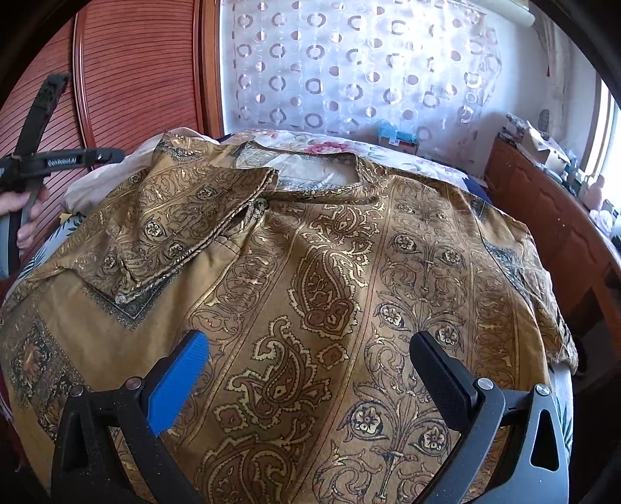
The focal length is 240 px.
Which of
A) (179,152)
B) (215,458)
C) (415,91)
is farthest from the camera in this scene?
(415,91)

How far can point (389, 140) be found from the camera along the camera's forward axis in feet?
4.90

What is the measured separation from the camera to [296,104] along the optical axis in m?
1.64

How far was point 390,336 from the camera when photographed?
140mm

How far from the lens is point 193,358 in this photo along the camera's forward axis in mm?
89

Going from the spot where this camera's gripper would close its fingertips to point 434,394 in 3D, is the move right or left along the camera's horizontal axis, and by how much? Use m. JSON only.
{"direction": "right", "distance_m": 0.047}

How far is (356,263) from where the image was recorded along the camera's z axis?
180 mm

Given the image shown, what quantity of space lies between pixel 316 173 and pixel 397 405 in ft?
0.86

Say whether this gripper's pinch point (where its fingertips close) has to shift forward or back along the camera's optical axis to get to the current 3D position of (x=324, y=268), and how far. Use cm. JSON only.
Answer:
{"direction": "forward", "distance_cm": 4.4}

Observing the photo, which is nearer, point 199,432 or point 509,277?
point 199,432

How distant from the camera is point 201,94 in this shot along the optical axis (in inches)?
36.53

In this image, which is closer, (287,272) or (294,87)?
(287,272)

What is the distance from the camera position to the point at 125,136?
0.62 m

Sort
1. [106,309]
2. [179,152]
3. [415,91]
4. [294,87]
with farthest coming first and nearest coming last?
[294,87]
[415,91]
[179,152]
[106,309]

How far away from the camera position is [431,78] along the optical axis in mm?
1182

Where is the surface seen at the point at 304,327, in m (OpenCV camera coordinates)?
(-0.003, 0.039, 0.145)

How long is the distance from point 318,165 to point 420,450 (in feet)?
1.03

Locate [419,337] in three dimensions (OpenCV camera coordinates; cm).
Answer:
(4.7, 3.1, 9.1)

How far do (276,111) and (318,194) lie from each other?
1.96 meters

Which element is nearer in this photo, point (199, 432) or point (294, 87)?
point (199, 432)

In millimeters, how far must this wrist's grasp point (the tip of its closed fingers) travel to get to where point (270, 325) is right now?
30

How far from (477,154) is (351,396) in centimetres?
212.6

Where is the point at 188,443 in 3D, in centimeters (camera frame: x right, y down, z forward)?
(-6.5, 9.6, 8.9)

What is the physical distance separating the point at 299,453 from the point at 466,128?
2.09m

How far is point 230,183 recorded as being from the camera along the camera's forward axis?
0.816 ft

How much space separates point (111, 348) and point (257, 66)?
217.4 cm

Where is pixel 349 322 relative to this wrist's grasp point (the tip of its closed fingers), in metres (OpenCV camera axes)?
(0.024, -0.001, 0.016)
